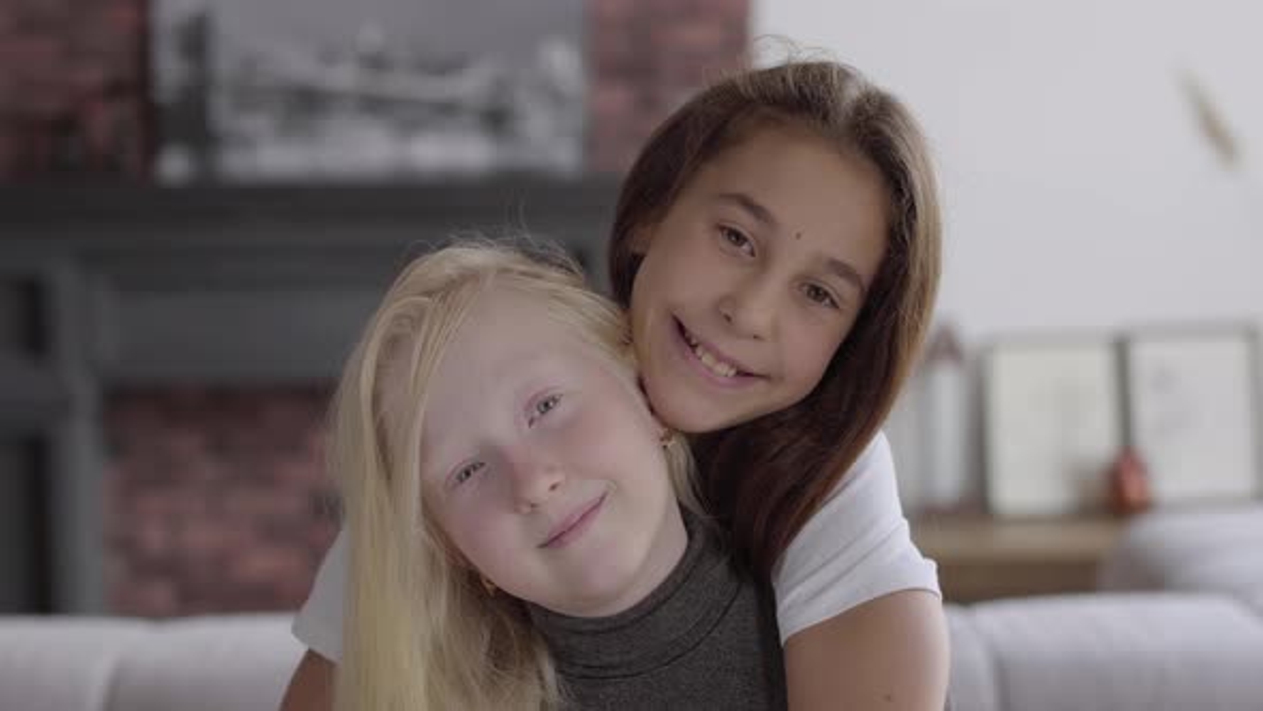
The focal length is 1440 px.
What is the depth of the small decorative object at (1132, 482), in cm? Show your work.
Endpoints: (1124, 448), (1133, 516)
Real span ≈ 18.8 cm
Span in pixels = √((1133 − 1124)² + (516 − 448)²) = 69 px
Depth = focal length × real span / span in pixels = 1440 × 18.8 / 69 = 392.3 cm
